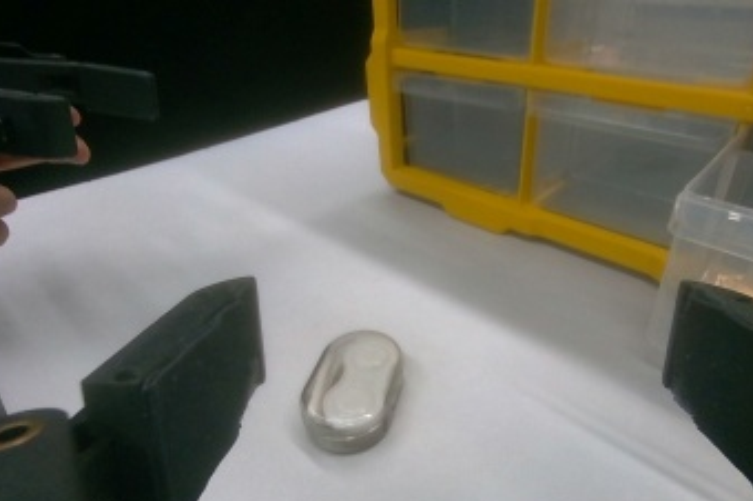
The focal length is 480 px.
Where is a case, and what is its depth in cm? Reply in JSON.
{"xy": [353, 391], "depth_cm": 21.7}
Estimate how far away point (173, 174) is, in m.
0.481
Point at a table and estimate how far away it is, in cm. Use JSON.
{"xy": [565, 346], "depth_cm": 26.2}
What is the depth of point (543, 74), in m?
0.292
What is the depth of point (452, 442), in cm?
21.5
